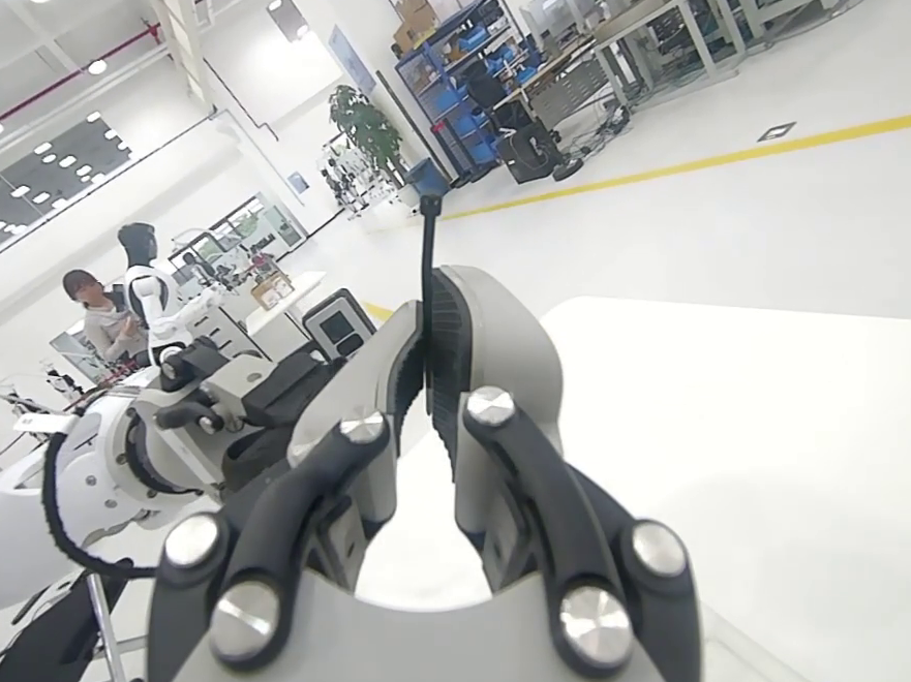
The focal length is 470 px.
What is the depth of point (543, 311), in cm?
216.0
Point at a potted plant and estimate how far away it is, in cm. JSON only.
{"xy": [364, 125], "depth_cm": 536.0}
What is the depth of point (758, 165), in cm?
200.6
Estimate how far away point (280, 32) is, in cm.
635.5
